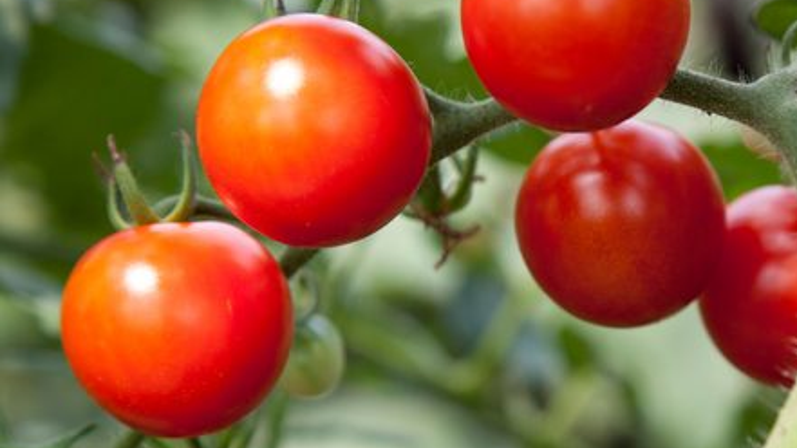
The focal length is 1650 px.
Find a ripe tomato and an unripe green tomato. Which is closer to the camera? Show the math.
Ripe tomato: pixel (575, 13), depth ≈ 18.1 cm
Unripe green tomato: pixel (315, 358), depth ≈ 23.3 cm
Compare the depths: 18.1 < 23.3
Answer: ripe tomato
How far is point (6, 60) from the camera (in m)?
0.321
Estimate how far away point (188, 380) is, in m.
0.195
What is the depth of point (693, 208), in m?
0.214
